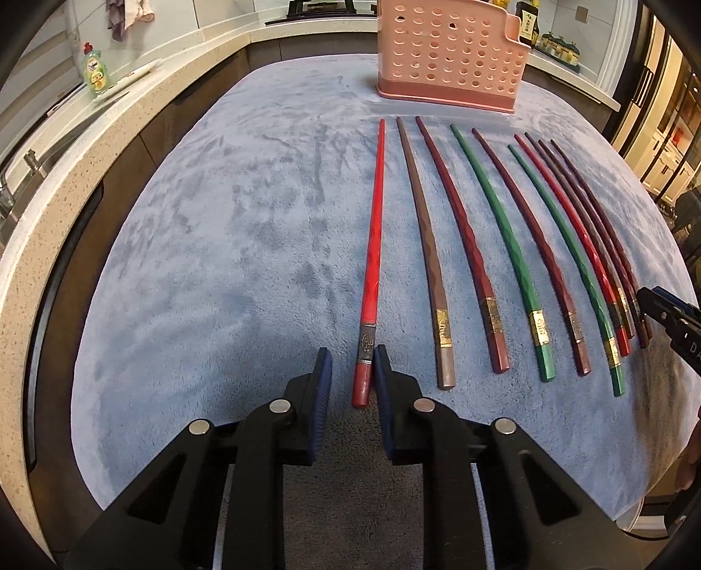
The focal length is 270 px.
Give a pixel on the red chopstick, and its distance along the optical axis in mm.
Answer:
(373, 259), 147 mm

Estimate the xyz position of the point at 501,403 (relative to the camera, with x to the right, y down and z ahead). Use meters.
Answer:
(0.074, 0.058, 0.107)

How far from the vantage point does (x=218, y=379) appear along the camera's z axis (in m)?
0.117

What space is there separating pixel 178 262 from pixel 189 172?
10.8 cm

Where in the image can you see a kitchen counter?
[131, 109]

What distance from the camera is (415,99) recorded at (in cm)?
25.2

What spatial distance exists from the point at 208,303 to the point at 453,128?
257 millimetres

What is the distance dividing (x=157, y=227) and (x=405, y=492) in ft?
0.774

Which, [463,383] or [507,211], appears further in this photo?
[507,211]

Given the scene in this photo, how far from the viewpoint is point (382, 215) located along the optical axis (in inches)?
6.45

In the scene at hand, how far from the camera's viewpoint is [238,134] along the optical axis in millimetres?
227

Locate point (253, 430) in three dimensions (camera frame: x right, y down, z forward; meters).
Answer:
(-0.026, 0.039, 0.061)

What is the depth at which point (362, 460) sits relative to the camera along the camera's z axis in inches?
3.92

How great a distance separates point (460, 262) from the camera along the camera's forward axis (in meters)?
0.146

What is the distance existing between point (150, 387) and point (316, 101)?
312 mm

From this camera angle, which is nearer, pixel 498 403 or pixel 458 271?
pixel 498 403

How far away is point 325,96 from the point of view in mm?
261

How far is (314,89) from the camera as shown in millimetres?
277
